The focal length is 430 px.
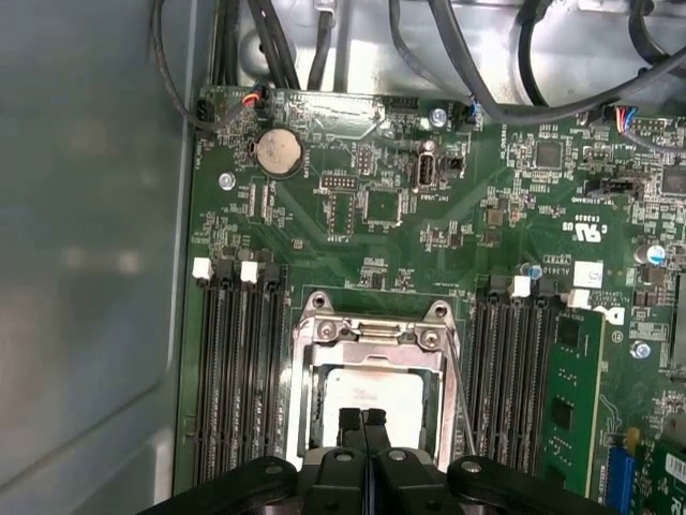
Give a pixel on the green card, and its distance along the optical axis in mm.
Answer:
[568, 397], 175 mm

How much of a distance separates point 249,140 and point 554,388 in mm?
175

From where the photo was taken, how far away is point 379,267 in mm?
195

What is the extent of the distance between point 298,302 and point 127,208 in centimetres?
8.2

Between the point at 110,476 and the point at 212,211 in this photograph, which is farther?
the point at 212,211

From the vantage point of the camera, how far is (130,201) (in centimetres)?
14.9

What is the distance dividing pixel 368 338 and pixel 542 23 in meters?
0.174

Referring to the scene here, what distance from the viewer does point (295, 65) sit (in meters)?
0.211

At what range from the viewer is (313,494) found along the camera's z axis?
0.293 feet

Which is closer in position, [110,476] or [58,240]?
[58,240]

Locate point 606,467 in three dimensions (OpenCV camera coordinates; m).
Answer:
(0.123, 0.095, 0.194)

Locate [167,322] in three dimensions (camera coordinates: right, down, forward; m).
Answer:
(-0.076, 0.027, 0.188)

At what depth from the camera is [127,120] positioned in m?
0.142

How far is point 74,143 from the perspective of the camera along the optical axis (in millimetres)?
116

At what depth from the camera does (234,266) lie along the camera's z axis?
7.15 inches

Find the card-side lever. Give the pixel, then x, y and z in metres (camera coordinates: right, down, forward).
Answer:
[461,393], at (0.055, 0.060, 0.193)

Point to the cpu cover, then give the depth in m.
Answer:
(370, 332), 0.190 m

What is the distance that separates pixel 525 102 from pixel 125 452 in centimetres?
23.1

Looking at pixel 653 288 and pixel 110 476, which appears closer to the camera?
pixel 110 476

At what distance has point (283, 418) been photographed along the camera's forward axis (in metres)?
0.196
